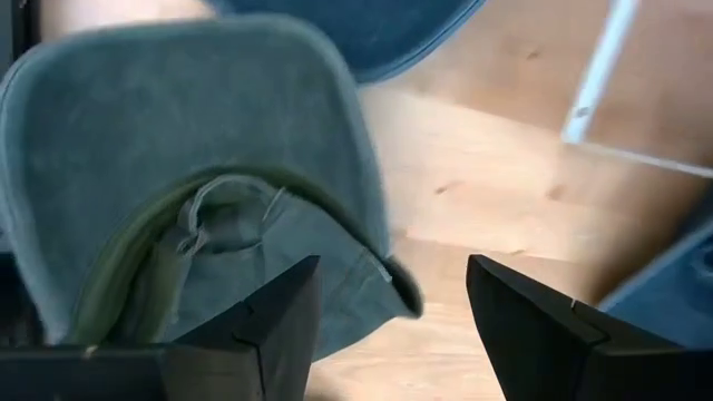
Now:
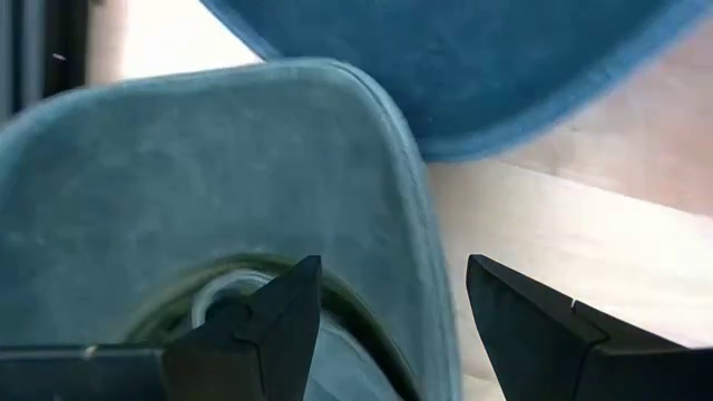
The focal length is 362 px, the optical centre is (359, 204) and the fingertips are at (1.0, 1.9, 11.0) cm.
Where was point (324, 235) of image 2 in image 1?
[283, 147]
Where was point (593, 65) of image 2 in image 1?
[441, 24]
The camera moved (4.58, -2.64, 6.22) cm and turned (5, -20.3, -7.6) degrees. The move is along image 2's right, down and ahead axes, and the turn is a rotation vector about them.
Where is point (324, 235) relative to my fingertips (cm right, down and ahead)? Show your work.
Same point in image 1: (283, 147)
Lens distortion: small
With the camera's turn undone = (283, 147) rotated by (-5, 20.3, 7.6) degrees = (419, 179)
Parallax in x = 419 - 324 = 95 px
Pixels from centre = 419 - 359 = 60 px
Depth = (focal length × move right - pixels from centre × move ahead) / parallax = (362 × 4.58 - 60 × 6.22) / 95 = (1657.96 - 373.2) / 95 = 1284.76 / 95 = 13.5 cm
Right of the camera = (x - centre x) × depth / focal length = (324 - 359) × 13.5 / 362 = -1.3 cm
Down from the camera = (y - centre y) × depth / focal length = (235 - 204) × 13.5 / 362 = 1.2 cm
From the fingertips = (right, down, depth) - fingertips = (-1.3, 1.2, 13.5) - (1.0, 1.9, 11.0) = (-2.3, -0.7, 2.5) cm
Between the fingers? no
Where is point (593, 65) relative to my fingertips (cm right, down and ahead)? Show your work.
Same point in image 1: (441, 24)
Lens distortion: small, but the point shifts too little to triangulate reliably
Estimated depth ≈ 9.6 cm
Right of the camera = (x - centre x) × depth / focal length = (593 - 359) × 9.6 / 362 = 6.2 cm
Down from the camera = (y - centre y) × depth / focal length = (65 - 204) × 9.6 / 362 = -3.7 cm
From the fingertips = (right, down, depth) - fingertips = (6.2, -3.7, 9.6) - (1.0, 1.9, 11.0) = (5.2, -5.6, -1.4) cm
Between the fingers? no
